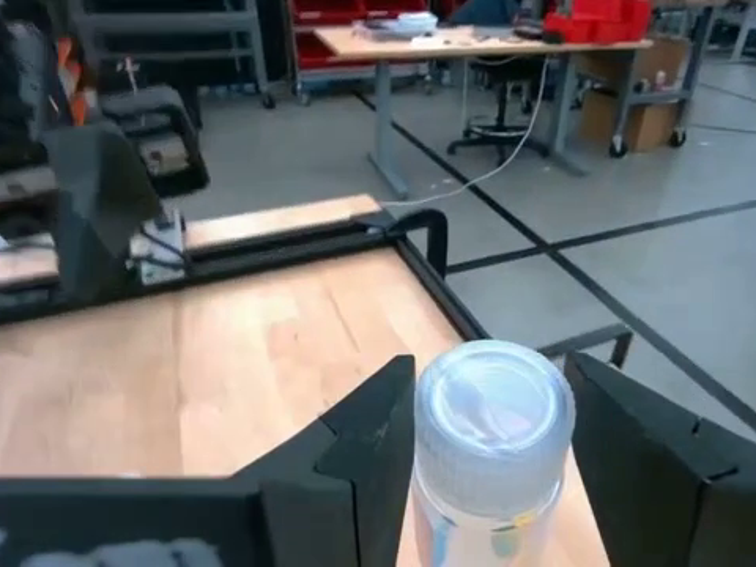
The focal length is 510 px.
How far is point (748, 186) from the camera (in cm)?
307.2
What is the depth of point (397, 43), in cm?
253.5
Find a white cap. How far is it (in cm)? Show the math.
Location: (493, 394)
Edges: (494, 340), (494, 517)
Size in pixels = 517 - 340 = 177 px
True size: about 3.4 cm
Distance = focal length * true size / size in pixels = 510 * 3.4 / 177 = 9.8 cm
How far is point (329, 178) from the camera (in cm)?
298.9
